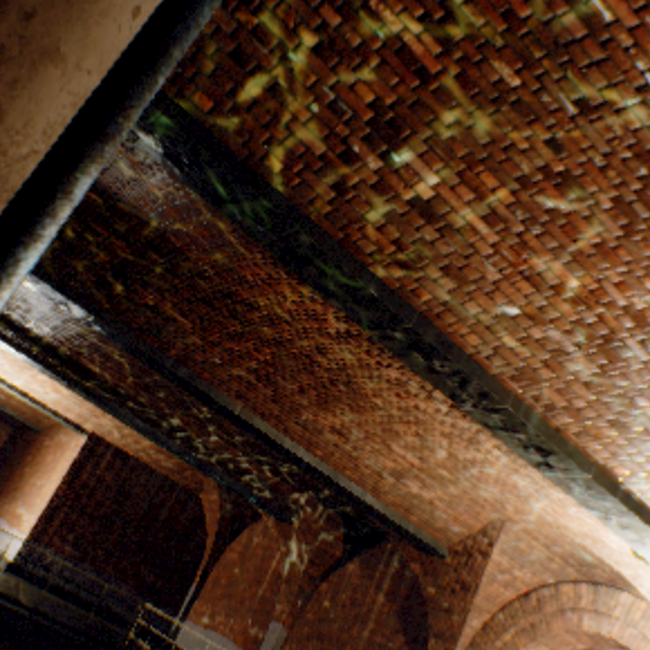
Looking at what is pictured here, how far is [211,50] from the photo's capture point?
4.41 m

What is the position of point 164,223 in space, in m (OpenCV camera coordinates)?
(-1.63, -1.02, 7.17)

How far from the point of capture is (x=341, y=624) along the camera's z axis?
14.9 meters

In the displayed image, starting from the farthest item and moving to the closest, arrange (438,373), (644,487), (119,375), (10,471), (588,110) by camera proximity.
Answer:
(10,471)
(119,375)
(644,487)
(438,373)
(588,110)

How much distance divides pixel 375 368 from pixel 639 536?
3215 millimetres

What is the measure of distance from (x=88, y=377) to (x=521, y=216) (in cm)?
1088

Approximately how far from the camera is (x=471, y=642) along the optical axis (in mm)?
12192

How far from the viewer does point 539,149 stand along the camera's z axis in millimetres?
4275

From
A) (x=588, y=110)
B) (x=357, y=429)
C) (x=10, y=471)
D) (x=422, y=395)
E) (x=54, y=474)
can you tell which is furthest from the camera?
(x=10, y=471)

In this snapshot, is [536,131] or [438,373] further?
[438,373]

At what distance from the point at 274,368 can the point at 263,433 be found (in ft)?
5.70

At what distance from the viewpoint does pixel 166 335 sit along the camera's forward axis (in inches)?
371

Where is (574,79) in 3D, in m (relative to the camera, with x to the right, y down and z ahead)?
(1.28, -1.26, 3.80)

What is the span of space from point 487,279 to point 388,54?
6.22 feet

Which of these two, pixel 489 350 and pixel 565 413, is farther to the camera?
pixel 565 413

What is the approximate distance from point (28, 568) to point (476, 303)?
16.0 m

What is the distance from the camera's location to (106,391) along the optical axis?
45.9 ft

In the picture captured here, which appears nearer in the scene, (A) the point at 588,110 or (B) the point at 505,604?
(A) the point at 588,110

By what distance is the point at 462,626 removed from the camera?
12174mm

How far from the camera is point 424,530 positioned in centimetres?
1205

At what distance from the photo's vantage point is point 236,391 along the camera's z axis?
10.1 m

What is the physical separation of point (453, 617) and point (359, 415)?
507 centimetres

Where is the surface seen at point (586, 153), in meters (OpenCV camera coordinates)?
(1.47, -0.97, 4.18)
